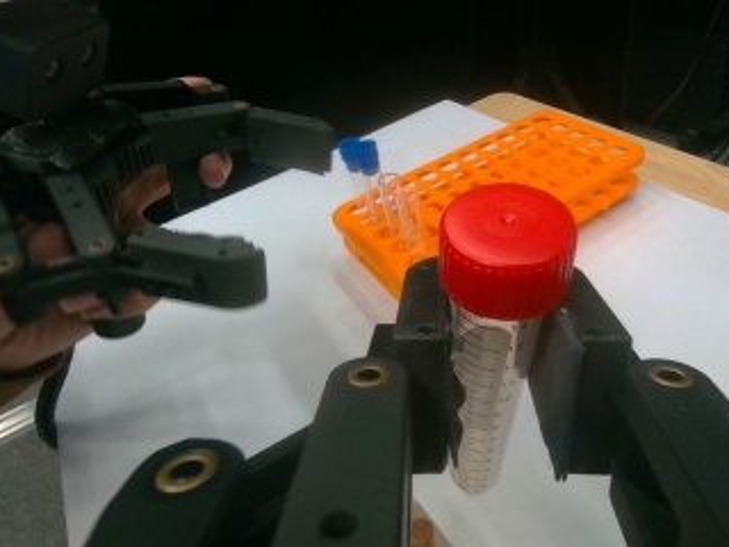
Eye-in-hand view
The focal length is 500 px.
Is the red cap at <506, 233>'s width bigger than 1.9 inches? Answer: No.
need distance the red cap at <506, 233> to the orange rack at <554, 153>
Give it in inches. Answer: 14.5 inches.
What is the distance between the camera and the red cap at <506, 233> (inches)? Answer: 3.0 inches.
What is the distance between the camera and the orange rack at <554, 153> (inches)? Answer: 16.6 inches.
